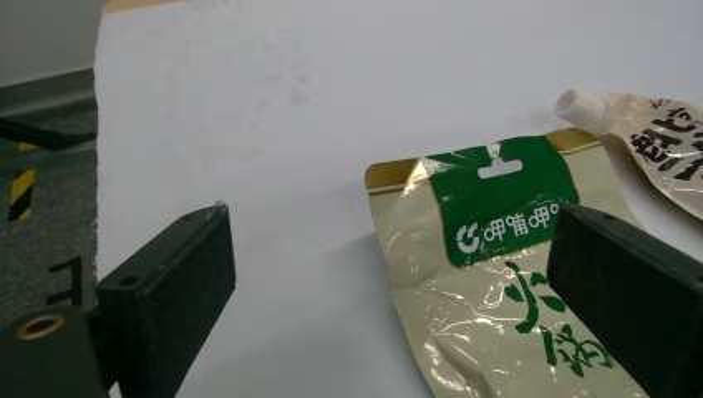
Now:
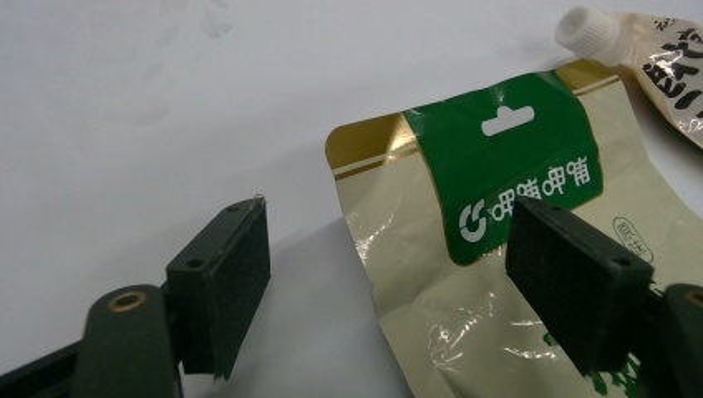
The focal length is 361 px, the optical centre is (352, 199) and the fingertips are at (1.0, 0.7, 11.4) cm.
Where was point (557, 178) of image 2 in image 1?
[542, 215]
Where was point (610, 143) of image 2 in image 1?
[591, 192]
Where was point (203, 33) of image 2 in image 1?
[289, 101]
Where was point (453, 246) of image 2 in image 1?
[451, 253]
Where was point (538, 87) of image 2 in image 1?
[527, 146]
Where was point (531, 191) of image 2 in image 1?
[518, 222]
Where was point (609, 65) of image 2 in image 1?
[598, 134]
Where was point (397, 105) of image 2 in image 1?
[418, 153]
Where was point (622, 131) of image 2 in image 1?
[603, 184]
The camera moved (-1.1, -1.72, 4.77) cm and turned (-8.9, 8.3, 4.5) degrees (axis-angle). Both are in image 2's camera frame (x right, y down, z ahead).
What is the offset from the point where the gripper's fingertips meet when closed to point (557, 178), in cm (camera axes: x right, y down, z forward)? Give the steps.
In image 1: (542, 215)
Lens distortion: small
Without the rotation = (542, 215) rotated by (8.9, -8.3, -4.5) degrees = (479, 147)
Parallax in x = 479 − 557 = -78 px
Pixels from centre = 479 − 352 = 127 px
Depth = (focal length × move right − pixels from centre × move ahead) / parallax = (361 × (-1.1) − 127 × 4.77) / (-78) = (-397.1 − 605.79) / (-78) = -1002.89 / (-78) = 12.9 cm
Right of the camera = (x − centre x) × depth / focal length = (557 − 352) × 12.9 / 361 = 7.3 cm
Down from the camera = (y − centre y) × depth / focal length = (178 − 199) × 12.9 / 361 = -0.8 cm
Offset = (right, down, depth) − fingertips = (7.3, -0.8, 12.9) − (1.0, 0.7, 11.4) = (6.3, -1.5, 1.5) cm
Between the fingers? no
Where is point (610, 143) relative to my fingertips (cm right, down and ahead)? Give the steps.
In image 1: (591, 192)
Lens distortion: small
Without the rotation = (591, 192) rotated by (8.9, -8.3, -4.5) degrees = (522, 122)
Parallax in x = 522 − 610 = -88 px
Pixels from centre = 522 − 352 = 170 px
Depth = (focal length × move right − pixels from centre × move ahead) / parallax = (361 × (-1.1) − 170 × 4.77) / (-88) = (-397.1 − 810.9) / (-88) = -1208 / (-88) = 13.7 cm
Right of the camera = (x − centre x) × depth / focal length = (610 − 352) × 13.7 / 361 = 9.8 cm
Down from the camera = (y − centre y) × depth / focal length = (143 − 199) × 13.7 / 361 = -2.1 cm
Offset = (right, down, depth) − fingertips = (9.8, -2.1, 13.7) − (1.0, 0.7, 11.4) = (8.8, -2.8, 2.3) cm
Between the fingers? no
